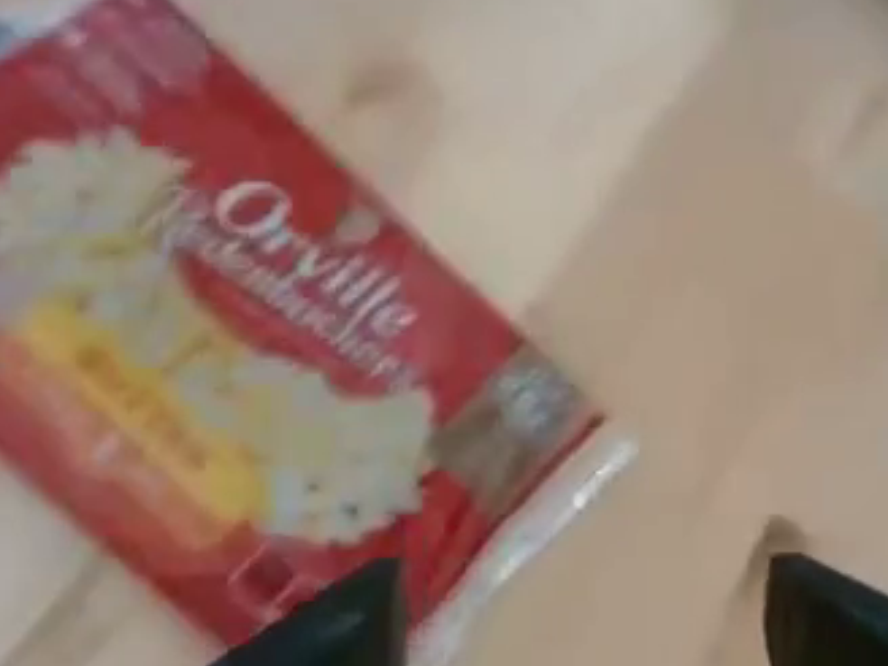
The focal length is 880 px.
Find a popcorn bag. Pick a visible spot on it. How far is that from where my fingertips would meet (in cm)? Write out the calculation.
Where the fingertips would meet: at (597, 600), depth ≈ 11.0 cm
Popcorn bag: at (163, 301), depth ≈ 19.1 cm
Forward = object depth − fingertip depth = 19.1 − 11.0 = 8.1 cm
Right of the fingertips ≈ -8.7 cm
Down from the fingertips ≈ -5.1 cm
Straight-line distance = √(forward² + right² + down²) = √(8.1² + (-8.7)² + (-5.1)²) = 12.9 cm
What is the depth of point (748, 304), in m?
0.27
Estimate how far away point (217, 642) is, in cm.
18.3
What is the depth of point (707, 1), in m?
0.30
